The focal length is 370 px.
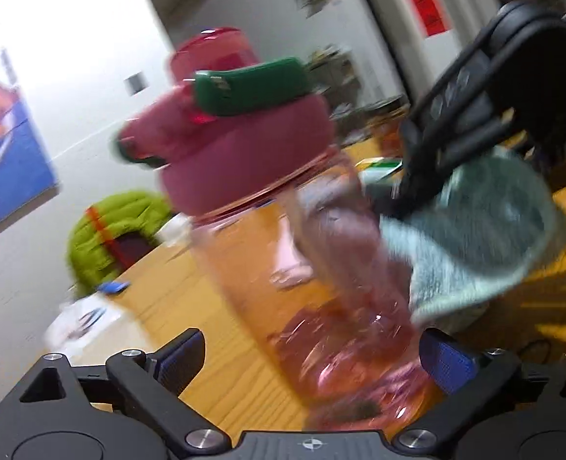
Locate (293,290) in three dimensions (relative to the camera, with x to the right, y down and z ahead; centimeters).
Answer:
(0.4, 2.3, 13.5)

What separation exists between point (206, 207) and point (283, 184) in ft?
0.090

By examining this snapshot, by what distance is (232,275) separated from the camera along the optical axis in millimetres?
132

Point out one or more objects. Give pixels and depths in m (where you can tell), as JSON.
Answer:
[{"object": "clear pink bottle", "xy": [310, 283]}, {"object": "green latch", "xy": [256, 85]}, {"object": "cloth", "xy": [471, 239], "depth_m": 0.142}]

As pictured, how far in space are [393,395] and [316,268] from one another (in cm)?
7.2

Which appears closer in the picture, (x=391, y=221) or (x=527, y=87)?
(x=527, y=87)

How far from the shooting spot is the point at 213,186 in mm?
119

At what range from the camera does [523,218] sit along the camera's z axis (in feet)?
0.426

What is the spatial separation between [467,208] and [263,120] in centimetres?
9.7

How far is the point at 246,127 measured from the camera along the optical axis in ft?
0.369

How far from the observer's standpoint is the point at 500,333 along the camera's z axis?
0.560 ft

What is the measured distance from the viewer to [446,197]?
0.499 ft

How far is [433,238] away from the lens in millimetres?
150

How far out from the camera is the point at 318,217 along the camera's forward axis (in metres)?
0.128

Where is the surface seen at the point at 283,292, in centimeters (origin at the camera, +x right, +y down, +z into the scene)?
(0.0, 2.3, 13.5)
